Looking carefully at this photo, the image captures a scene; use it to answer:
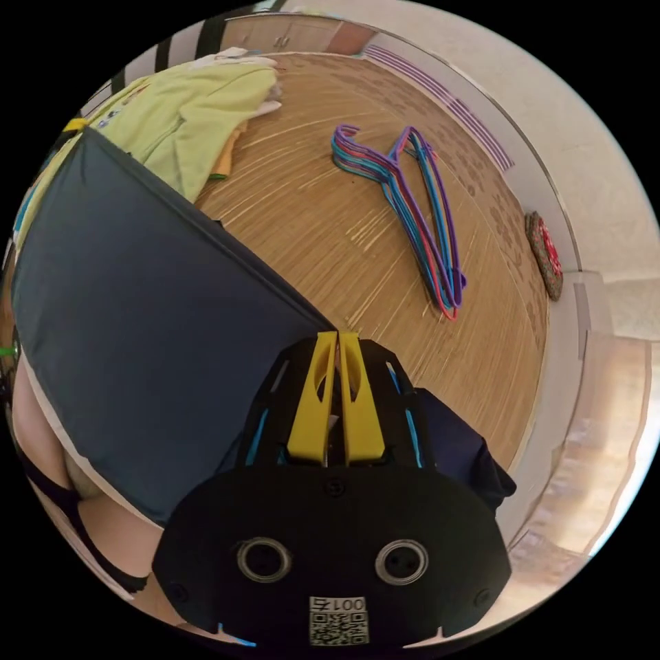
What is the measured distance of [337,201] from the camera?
267mm

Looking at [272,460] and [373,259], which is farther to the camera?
[373,259]

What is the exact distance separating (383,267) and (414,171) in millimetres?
326

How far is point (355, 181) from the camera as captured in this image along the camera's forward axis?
28.2 cm

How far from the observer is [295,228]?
242 millimetres

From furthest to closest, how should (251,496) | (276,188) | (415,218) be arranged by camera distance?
1. (415,218)
2. (276,188)
3. (251,496)

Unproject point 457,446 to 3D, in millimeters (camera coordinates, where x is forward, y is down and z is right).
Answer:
(169, 126, 143)

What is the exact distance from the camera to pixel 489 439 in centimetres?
44.0

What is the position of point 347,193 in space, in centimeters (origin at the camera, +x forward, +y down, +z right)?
(27.5, -23.9, 2.8)

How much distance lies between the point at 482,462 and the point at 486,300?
0.440m

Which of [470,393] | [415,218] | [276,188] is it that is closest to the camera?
[276,188]

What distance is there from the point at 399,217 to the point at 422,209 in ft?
0.327

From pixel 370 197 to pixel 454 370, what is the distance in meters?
0.384

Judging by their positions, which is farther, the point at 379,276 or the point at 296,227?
the point at 379,276

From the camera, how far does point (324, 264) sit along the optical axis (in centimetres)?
25.7

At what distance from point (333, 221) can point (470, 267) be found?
38.6 cm

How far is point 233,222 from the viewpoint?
0.209 metres

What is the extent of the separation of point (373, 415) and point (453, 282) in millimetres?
357

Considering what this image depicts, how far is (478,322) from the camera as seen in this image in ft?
1.333

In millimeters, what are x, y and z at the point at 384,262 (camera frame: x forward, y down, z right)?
(297, -118, 88)

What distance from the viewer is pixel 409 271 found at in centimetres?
31.8

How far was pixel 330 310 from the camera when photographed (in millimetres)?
259

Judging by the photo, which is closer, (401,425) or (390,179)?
(401,425)
